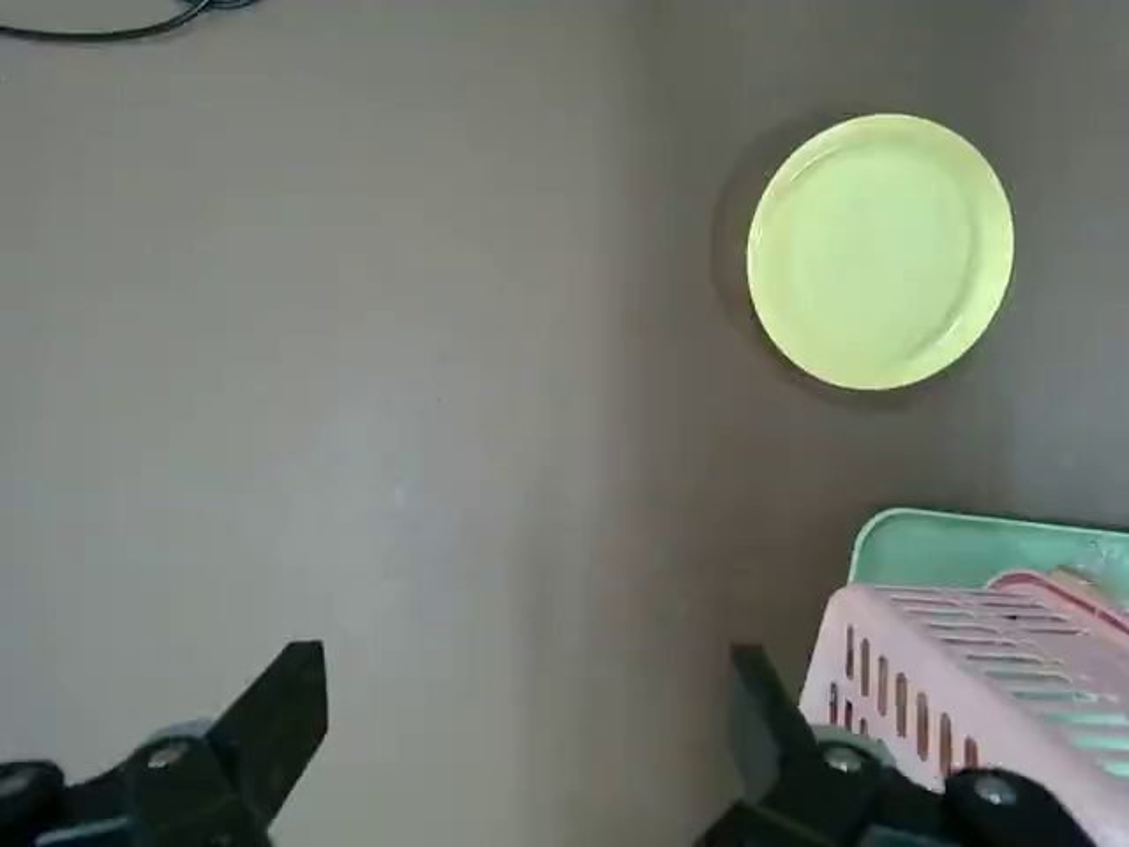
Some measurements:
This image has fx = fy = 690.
Prompt: how wide would u say the round yellow plate at (879, 237) is
Tell me briefly.
Response: 18.7 cm or so.

Prompt: What distance separates the round yellow plate at (879, 237) from the camera? Tell me briefly.
Response: 48.5 cm or so.

